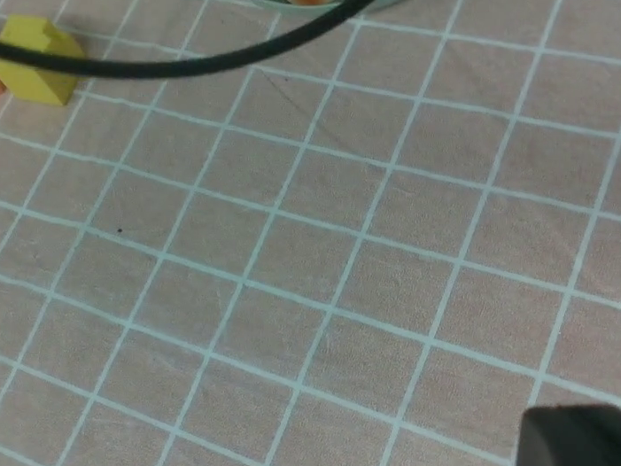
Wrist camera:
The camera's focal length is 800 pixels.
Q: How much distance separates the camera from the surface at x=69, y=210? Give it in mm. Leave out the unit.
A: 437
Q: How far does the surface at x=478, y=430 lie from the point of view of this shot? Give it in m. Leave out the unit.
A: 0.340
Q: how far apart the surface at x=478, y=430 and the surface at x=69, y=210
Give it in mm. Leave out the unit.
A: 245
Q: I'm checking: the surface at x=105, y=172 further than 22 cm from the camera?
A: yes
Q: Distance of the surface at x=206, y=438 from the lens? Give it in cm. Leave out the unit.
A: 36.4
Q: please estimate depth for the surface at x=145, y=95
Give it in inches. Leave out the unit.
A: 18.1
